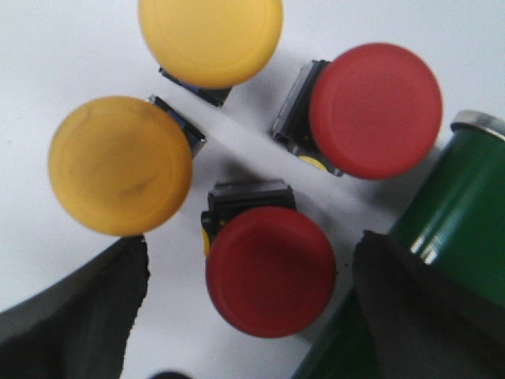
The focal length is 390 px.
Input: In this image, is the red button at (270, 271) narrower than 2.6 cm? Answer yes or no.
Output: No.
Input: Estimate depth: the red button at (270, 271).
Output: Depth: 11.0 cm.
